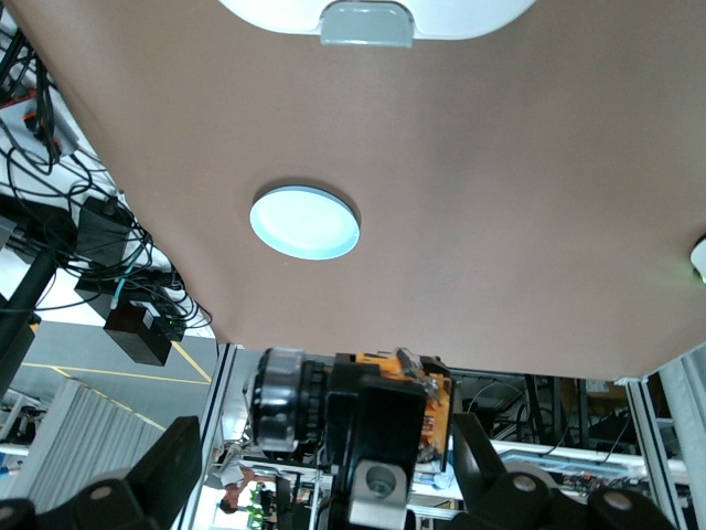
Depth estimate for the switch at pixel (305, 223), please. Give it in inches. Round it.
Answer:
about 29 in
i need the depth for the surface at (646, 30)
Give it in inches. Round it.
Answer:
about 16 in
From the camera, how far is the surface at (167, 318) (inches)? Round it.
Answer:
about 42 in
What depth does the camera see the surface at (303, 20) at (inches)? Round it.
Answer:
about 12 in
